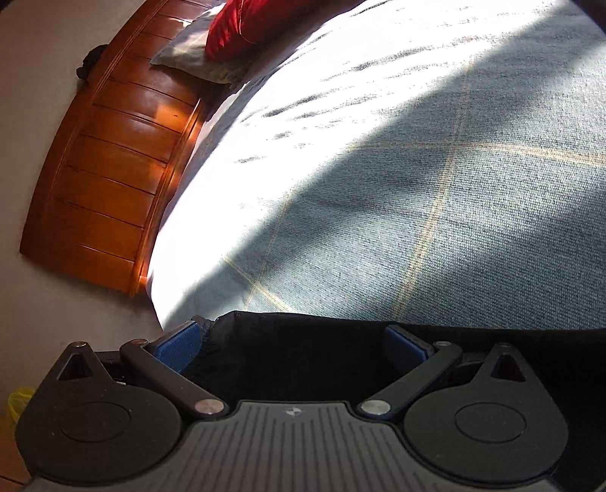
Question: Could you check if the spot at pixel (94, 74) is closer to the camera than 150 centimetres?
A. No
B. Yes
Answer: B. Yes

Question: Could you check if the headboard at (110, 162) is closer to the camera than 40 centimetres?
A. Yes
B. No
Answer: B. No

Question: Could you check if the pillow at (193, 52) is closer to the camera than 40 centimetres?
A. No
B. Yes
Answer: A. No

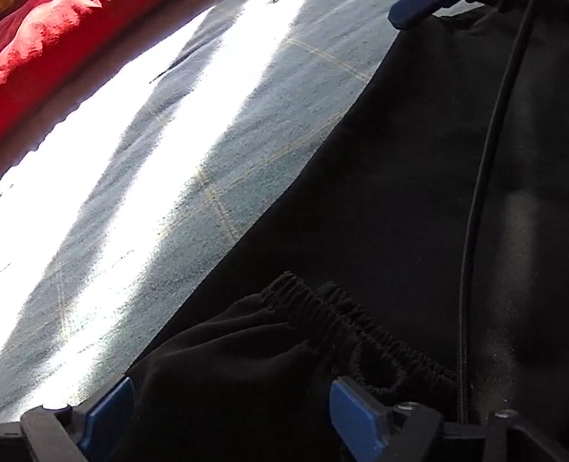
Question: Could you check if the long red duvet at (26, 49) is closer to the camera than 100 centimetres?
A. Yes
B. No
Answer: A. Yes

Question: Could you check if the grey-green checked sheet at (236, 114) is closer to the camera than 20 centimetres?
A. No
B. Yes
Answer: A. No

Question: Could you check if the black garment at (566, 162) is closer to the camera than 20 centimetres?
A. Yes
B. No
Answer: B. No

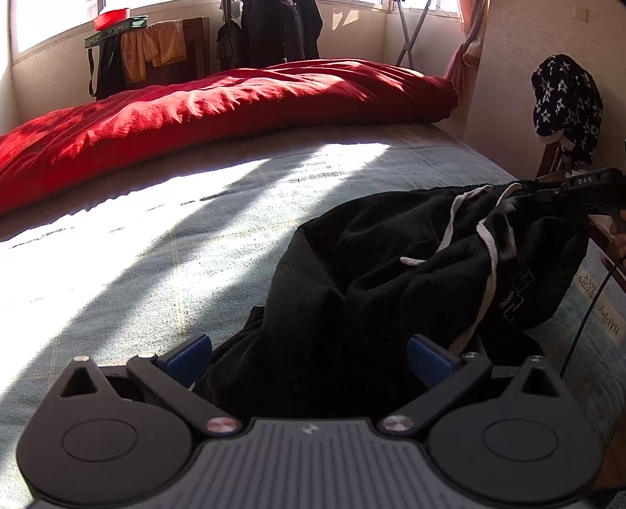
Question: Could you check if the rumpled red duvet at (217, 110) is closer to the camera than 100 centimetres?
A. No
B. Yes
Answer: B. Yes

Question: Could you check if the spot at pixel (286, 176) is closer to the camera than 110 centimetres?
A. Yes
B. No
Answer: A. Yes

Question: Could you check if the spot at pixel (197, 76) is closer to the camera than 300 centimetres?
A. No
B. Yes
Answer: B. Yes

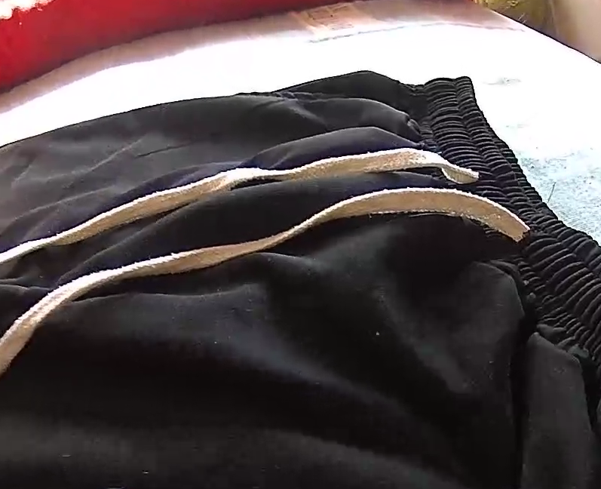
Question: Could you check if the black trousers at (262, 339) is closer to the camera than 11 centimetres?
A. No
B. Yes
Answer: A. No

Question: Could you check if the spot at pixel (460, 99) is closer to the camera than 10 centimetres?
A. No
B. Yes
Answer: A. No

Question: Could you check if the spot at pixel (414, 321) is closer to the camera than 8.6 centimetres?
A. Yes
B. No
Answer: B. No

